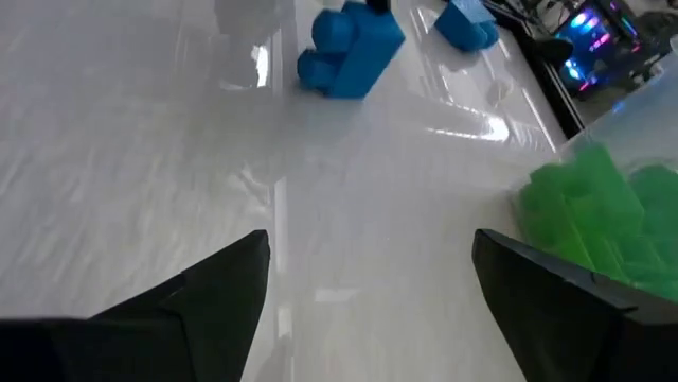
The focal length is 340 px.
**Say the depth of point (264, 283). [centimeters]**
approximately 10.1 centimeters

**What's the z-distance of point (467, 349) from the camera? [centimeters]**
approximately 21.2 centimeters

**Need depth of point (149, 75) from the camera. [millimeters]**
approximately 215 millimeters

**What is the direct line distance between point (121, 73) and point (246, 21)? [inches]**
approximately 4.4 inches

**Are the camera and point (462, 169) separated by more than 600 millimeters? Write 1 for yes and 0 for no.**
0

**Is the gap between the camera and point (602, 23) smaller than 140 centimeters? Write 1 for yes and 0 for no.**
0

